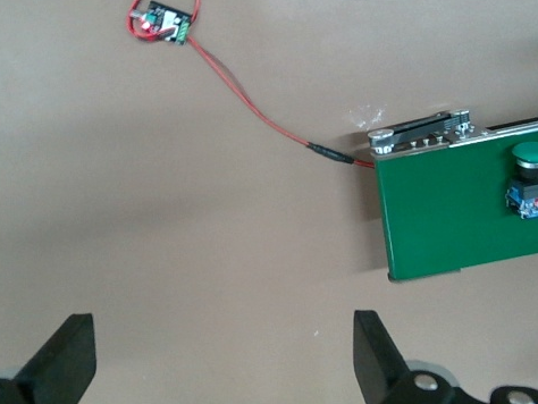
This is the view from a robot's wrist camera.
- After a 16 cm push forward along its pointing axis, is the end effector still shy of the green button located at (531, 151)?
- Yes
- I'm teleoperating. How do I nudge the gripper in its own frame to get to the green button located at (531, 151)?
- Right 30.4 cm, up 4.0 cm, forward 30.4 cm
